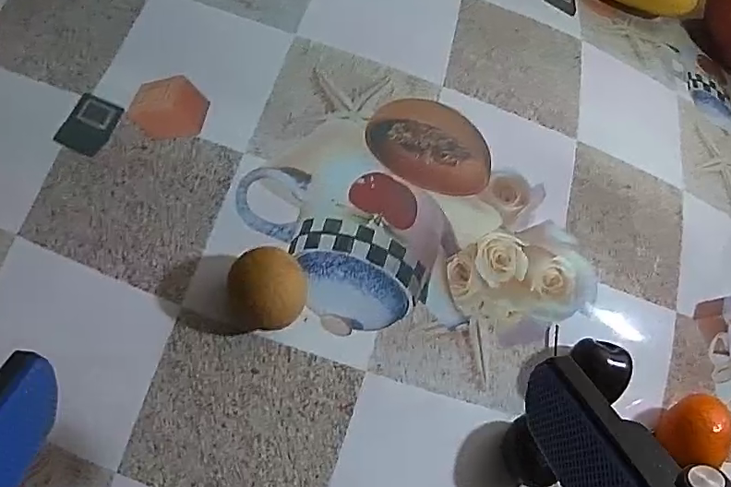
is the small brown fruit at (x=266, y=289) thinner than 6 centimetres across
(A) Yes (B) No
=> A
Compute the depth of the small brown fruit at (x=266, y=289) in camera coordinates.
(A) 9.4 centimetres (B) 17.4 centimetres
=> B
